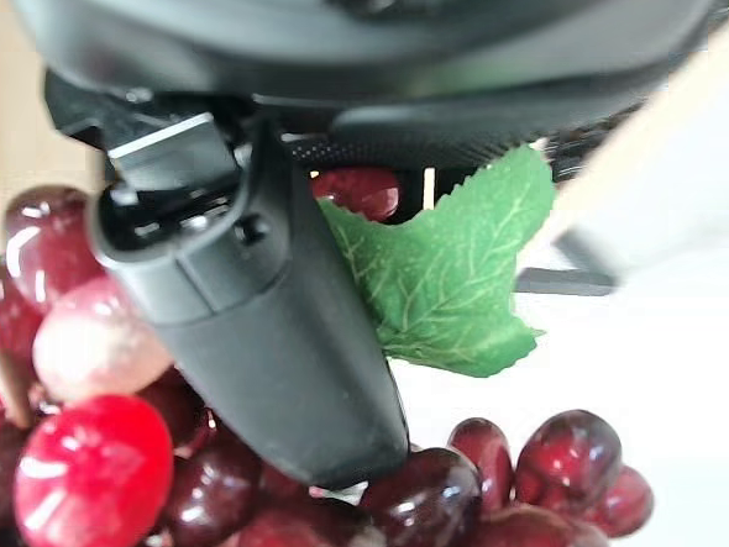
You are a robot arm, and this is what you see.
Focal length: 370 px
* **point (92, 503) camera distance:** 6.5 cm.
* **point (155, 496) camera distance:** 7.5 cm.
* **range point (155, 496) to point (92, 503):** 1.2 cm.
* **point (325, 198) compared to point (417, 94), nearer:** Point (417, 94).
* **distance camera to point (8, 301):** 8.1 cm.
